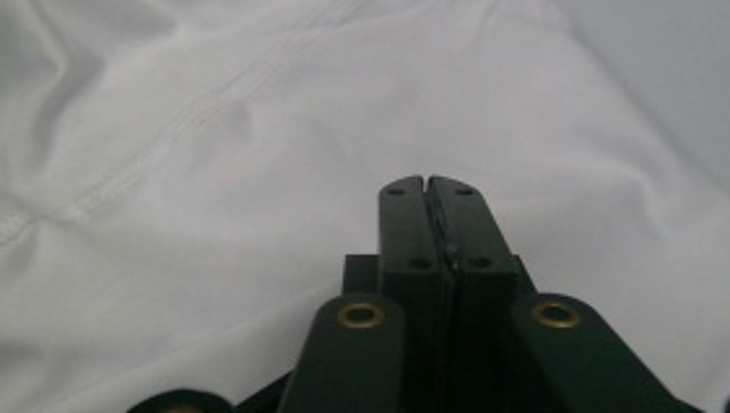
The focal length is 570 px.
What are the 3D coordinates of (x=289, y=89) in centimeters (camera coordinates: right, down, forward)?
(-2.0, -3.2, 15.3)

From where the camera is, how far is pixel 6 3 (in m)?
0.16

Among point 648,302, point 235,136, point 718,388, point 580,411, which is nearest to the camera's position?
point 580,411

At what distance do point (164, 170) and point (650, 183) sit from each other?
12.2 centimetres

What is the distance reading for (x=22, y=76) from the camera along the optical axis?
0.15m

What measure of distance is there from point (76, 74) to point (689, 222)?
16.4 cm

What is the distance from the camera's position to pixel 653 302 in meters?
0.12

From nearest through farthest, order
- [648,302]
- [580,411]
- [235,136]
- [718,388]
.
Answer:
[580,411] → [718,388] → [648,302] → [235,136]

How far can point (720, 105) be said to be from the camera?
159 mm

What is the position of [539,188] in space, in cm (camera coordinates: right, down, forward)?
(4.3, -0.4, 13.8)

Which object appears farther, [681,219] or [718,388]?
[681,219]

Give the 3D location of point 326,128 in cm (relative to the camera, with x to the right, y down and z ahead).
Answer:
(-1.0, -2.0, 14.7)

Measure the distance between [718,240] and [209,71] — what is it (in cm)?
13.9

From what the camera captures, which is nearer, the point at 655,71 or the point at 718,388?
the point at 718,388

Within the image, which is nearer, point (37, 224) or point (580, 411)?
point (580, 411)

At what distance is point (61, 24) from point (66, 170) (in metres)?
0.05

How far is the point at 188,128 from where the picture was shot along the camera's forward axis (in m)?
0.14

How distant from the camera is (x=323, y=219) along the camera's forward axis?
0.13 metres

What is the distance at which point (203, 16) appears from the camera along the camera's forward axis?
16.6 centimetres

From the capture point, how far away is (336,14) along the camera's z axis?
16.9 cm

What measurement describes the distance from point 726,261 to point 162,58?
0.15 m

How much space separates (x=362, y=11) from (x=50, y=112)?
9.1 cm

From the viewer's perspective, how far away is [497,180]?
0.454 ft
